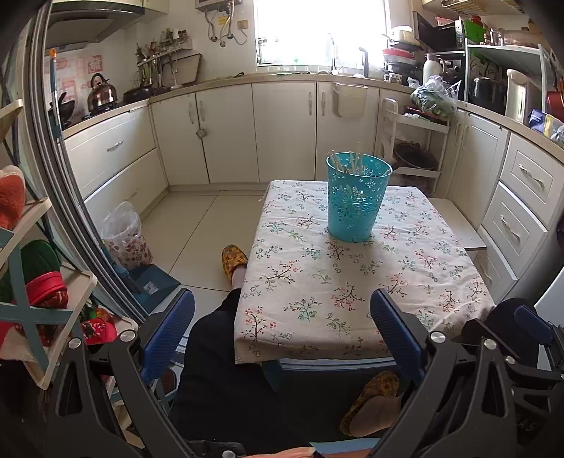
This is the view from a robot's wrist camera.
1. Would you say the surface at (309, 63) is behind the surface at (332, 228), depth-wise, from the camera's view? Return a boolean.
True
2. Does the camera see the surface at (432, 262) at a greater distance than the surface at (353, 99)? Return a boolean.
False
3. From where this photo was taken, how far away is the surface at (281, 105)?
1.133 m
